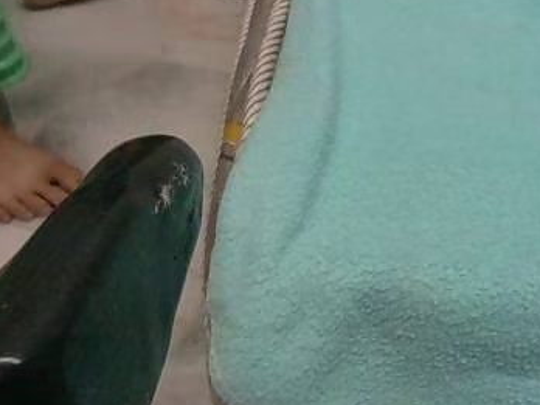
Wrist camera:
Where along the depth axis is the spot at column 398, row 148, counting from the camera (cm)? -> About 25.2 centimeters.
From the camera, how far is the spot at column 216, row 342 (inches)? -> About 9.2 inches.
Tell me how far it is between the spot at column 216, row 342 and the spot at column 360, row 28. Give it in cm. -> About 16.3 centimeters.
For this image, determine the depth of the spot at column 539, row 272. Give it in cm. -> About 21.4 centimeters.
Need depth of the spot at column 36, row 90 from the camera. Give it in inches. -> About 36.5 inches.
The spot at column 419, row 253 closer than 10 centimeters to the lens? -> No.
